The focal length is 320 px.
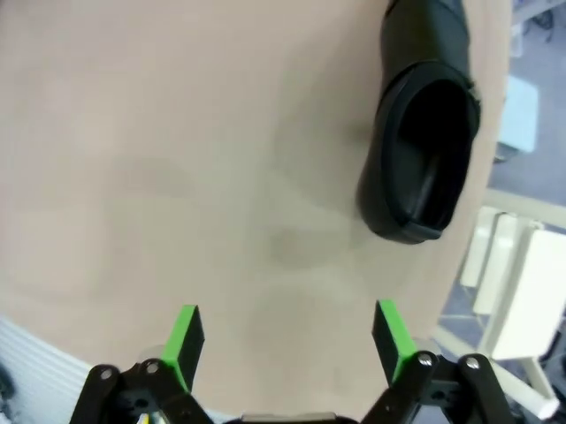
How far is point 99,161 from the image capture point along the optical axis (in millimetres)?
286

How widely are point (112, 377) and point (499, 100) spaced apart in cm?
37.2

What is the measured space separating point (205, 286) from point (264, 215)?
9.4cm

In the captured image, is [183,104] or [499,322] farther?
[499,322]

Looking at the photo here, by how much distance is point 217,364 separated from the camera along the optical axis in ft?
1.08

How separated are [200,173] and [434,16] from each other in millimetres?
250

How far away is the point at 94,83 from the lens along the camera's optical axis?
0.883ft

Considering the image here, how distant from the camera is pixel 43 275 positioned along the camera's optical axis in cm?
31.7

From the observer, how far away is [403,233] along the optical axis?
197mm

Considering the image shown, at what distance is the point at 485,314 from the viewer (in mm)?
806

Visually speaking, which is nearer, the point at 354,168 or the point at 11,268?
the point at 354,168

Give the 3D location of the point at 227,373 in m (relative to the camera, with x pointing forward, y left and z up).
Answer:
(0.331, 0.063, -0.175)

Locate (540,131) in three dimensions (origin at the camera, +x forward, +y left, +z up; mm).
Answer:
(1025, -1113, 379)

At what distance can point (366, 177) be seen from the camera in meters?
0.23

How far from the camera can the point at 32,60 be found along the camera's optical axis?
0.26 metres

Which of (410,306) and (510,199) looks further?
(510,199)

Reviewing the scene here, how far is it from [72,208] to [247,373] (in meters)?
0.27
